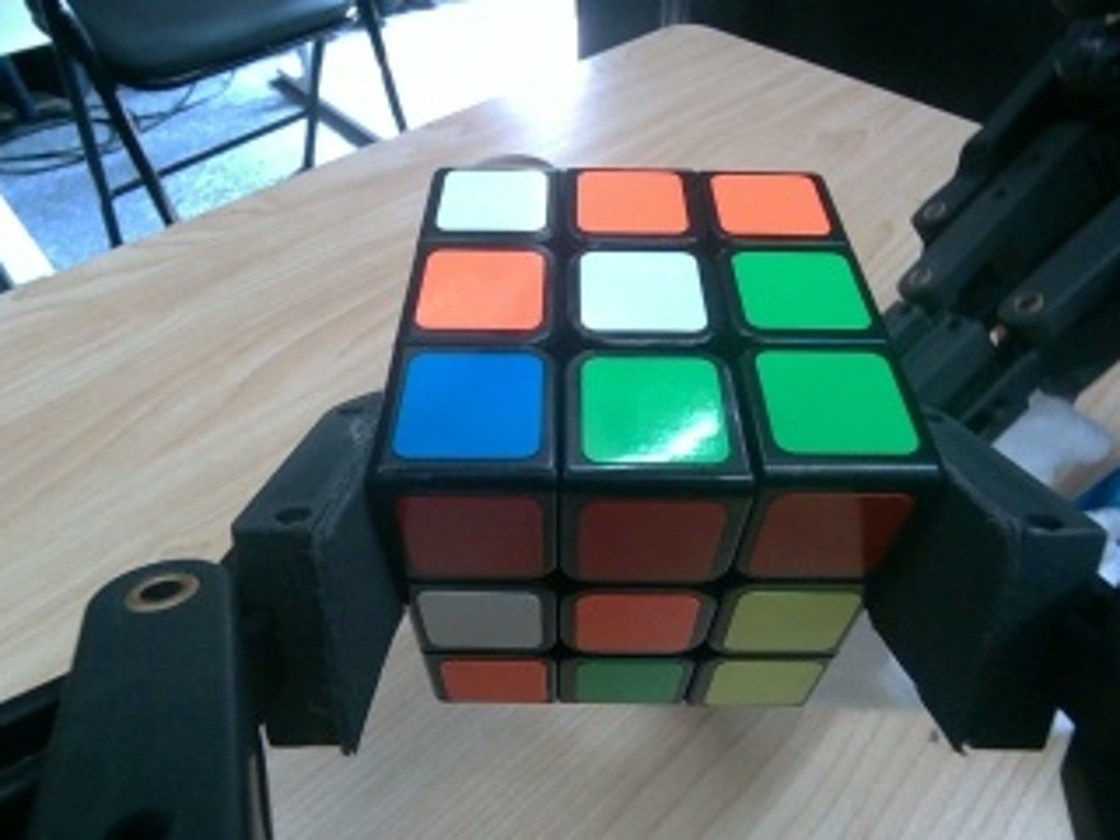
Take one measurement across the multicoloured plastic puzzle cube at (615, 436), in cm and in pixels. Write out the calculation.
Real size ≈ 4.9 cm
Edges: (380, 433), (929, 441)
Size in the image = √((929 - 380)² + (441 - 433)²) = 549 px
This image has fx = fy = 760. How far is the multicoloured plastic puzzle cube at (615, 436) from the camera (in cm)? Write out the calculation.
Depth = focal length × real size / size in the image = 760 × 4.9 / 549 = 6.8 cm
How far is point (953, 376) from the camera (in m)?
0.14
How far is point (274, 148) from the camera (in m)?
1.60
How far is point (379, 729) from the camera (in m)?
0.21
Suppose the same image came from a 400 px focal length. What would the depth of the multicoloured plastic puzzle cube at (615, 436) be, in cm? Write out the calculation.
Depth = focal length × real size / size in the image = 400 × 4.9 / 549 = 3.6 cm
